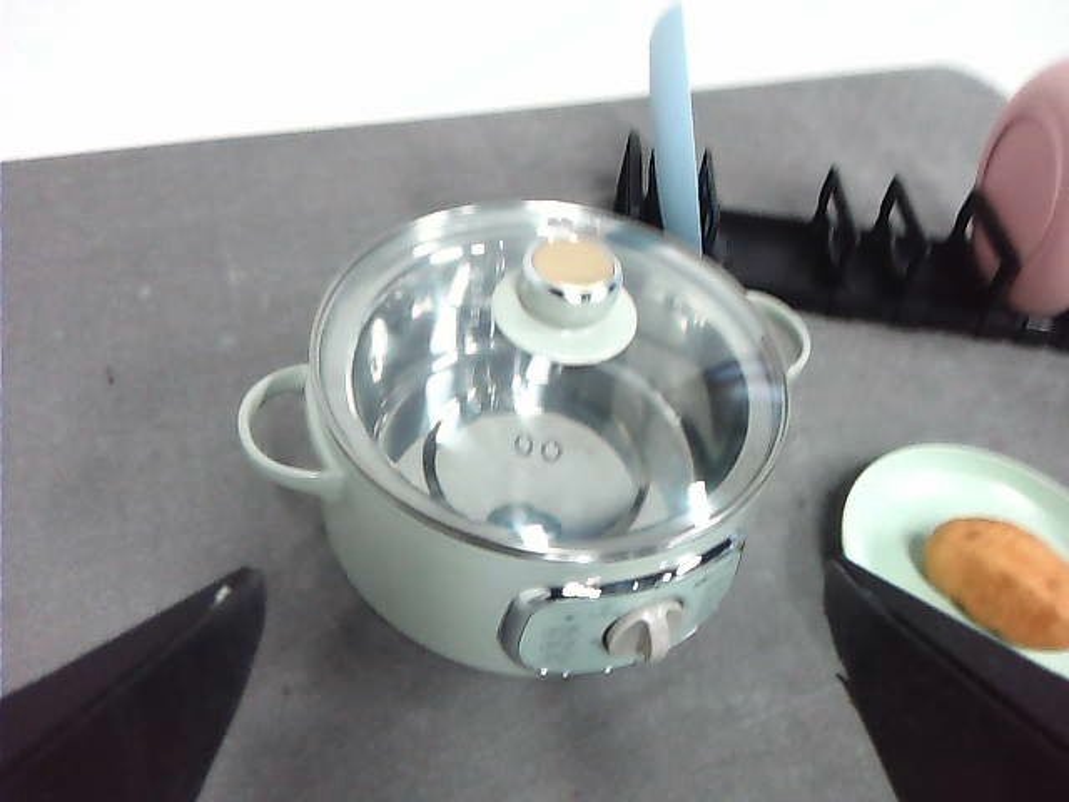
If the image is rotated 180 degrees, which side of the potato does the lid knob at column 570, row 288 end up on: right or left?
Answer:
Right.
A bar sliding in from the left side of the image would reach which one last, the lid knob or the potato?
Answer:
The potato.
